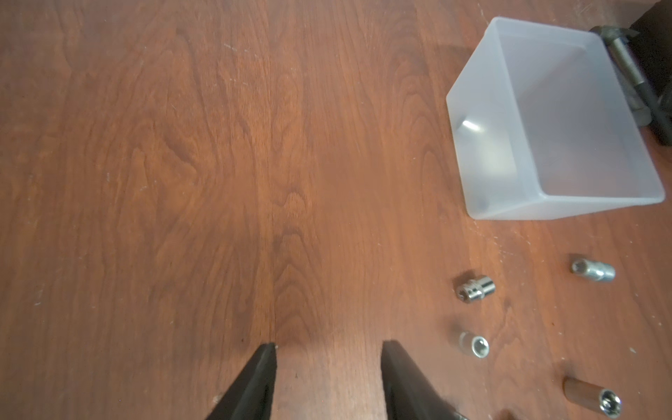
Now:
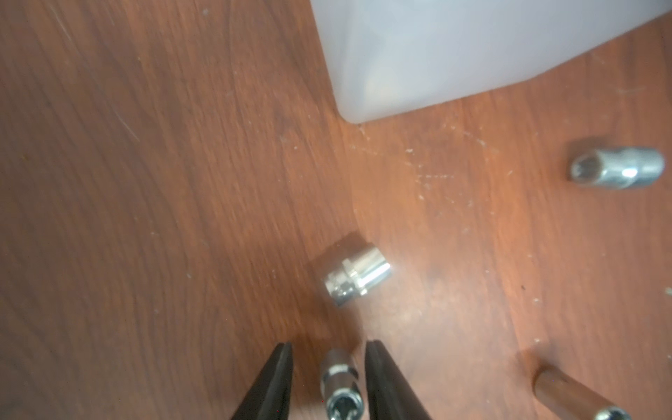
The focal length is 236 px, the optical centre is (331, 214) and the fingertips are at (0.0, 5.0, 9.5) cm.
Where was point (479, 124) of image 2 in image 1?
[527, 234]
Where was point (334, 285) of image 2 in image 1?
[469, 288]
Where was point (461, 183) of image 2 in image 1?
[519, 259]
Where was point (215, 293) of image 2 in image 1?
[402, 282]
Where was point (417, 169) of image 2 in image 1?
[499, 247]
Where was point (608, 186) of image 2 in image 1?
[590, 278]
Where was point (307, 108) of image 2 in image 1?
[451, 207]
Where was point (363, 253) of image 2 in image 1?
[481, 278]
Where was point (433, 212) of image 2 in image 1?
[506, 270]
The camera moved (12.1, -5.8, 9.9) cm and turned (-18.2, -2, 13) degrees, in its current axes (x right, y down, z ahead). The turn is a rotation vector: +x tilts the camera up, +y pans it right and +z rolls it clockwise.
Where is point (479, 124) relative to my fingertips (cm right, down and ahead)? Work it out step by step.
Same point in image 1: (527, 234)
Lens distortion: small
With the camera's turn undone = (527, 234) rotated by (18.2, 2, -13) degrees = (544, 107)
Shift in x = 544 − 479 = 65 px
Pixels from centre = 544 − 331 = 213 px
Depth = (focal length × move right − pixels from centre × move ahead) / shift = (236 × 12.1 − 213 × 9.9) / 65 = (2855.6 − 2108.7) / 65 = 746.9 / 65 = 11.5 cm
Right of the camera ≈ 7.3 cm
Down from the camera ≈ -4.1 cm
From the fingertips = (right, down, depth) − fingertips = (7.3, -4.1, 11.5) − (0.0, 5.0, 9.5) = (7.3, -9.1, 2.0) cm
Would the fingertips close on that exact spot? no
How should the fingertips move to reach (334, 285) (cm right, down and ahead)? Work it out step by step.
Same point in image 1: (469, 288)
Lens distortion: small
With the camera's turn undone = (469, 288) rotated by (18.2, 2, -13) degrees = (481, 179)
Shift in x = 481 − 334 = 147 px
Pixels from centre = 481 − 331 = 150 px
Depth = (focal length × move right − pixels from centre × move ahead) / shift = (236 × 12.1 − 150 × 9.9) / 147 = (2855.6 − 1485) / 147 = 1370.6 / 147 = 9.3 cm
Right of the camera = (x − centre x) × depth / focal length = (334 − 331) × 9.3 / 236 = 0.1 cm
Down from the camera = (y − centre y) × depth / focal length = (285 − 214) × 9.3 / 236 = 2.8 cm
From the fingertips = (right, down, depth) − fingertips = (0.1, 2.8, 9.3) − (0.0, 5.0, 9.5) = (0.1, -2.2, -0.2) cm
Would the fingertips close on that exact spot? no
